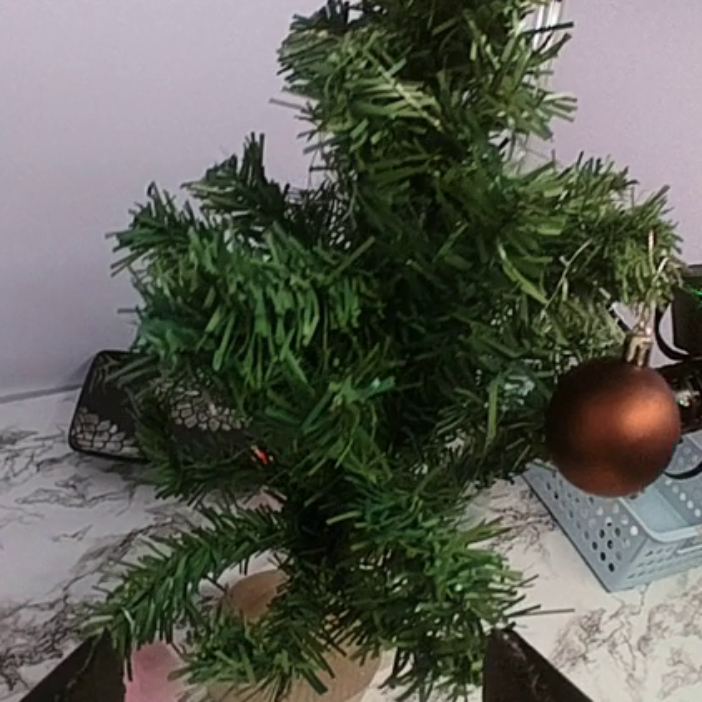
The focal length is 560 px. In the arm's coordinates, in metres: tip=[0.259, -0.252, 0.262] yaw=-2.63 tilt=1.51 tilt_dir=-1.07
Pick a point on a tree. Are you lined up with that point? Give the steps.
Tree: pixel (383, 316)
Spot straight below the gripper: below the picture
Offset right in the picture ≈ 0.023 m
Offset up in the picture ≈ 0.110 m
Picture right, in the arm's axes = (cos(yaw), sin(yaw)) = (cos(-2.63), sin(-2.63)) = (-0.872, -0.490)
Picture up, in the arm's axes = (-sin(yaw), cos(yaw)) = (0.490, -0.872)
Move = offset right × picture right + offset up × picture up = 0.023 × (-0.872, -0.490) + 0.110 × (0.490, -0.872) = (0.034, -0.107) m
New position = tip + move = (0.259, -0.252) + (0.034, -0.107) = (0.293, -0.359) m
Length of the move = √(0.034² + (-0.107)²) = 0.112 m
Lined up (within 0.02 m)? 0.112 ≥ 0.02, so no
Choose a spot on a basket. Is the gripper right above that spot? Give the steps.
Basket: pixel (636, 546)
Spot straight below the gripper: below the picture
Offset right in the picture ≈ 0.322 m
Offset up in the picture ≈ 0.233 m
Picture right, in the arm's axes = (cos(yaw), sin(yaw)) = (cos(-2.63), sin(-2.63)) = (-0.872, -0.490)
Picture up, in the arm's axes = (-sin(yaw), cos(yaw)) = (0.490, -0.872)
Move = offset right × picture right + offset up × picture up = 0.322 × (-0.872, -0.490) + 0.233 × (0.490, -0.872) = (-0.167, -0.361) m
New position = tip + move = (0.259, -0.252) + (-0.167, -0.361) = (0.092, -0.613) m
Length of the move = √((-0.167)² + (-0.361)²) = 0.398 m
Lined up (within 0.02 m)? 0.398 ≥ 0.02, so no
